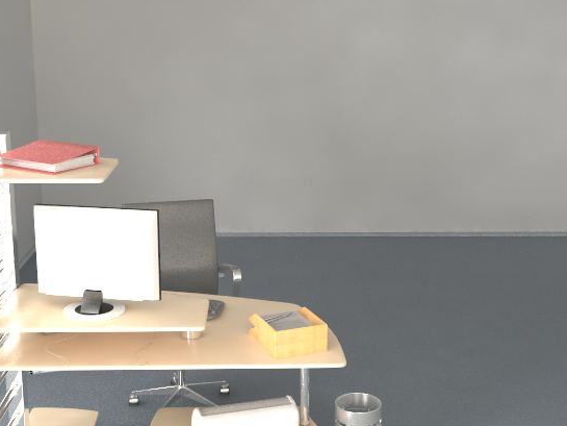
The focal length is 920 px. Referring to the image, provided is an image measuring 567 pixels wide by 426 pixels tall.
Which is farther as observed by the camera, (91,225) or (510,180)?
(510,180)

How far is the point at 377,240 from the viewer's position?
8.11 meters

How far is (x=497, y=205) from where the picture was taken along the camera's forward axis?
323 inches

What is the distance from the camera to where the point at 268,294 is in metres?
6.69

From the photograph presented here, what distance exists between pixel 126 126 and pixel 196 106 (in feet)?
2.05

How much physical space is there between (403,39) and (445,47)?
1.23 ft

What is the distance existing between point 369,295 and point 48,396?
2.54m

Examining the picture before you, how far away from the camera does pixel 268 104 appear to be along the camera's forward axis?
313 inches

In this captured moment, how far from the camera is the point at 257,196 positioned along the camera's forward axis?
8.15 metres

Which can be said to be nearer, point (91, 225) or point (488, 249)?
point (91, 225)

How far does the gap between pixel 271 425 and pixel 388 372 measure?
159 centimetres

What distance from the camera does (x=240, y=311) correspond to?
13.8 feet

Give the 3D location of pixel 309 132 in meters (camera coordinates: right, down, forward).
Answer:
(0.23, -0.70, 8.02)

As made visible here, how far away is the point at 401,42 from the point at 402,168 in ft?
3.59

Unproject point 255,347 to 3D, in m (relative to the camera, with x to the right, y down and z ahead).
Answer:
(-0.11, 0.55, 3.79)

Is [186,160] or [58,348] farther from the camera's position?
[186,160]

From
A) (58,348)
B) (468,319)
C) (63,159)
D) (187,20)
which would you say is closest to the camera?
(63,159)

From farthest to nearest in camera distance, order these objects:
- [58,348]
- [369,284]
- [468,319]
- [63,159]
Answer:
[369,284], [468,319], [58,348], [63,159]

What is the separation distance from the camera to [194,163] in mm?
8068

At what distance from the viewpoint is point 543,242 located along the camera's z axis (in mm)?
8061

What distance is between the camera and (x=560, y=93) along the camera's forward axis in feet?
26.2

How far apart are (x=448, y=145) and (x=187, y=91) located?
7.62 ft

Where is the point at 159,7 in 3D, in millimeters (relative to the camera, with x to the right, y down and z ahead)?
(-1035, -1716, 7745)
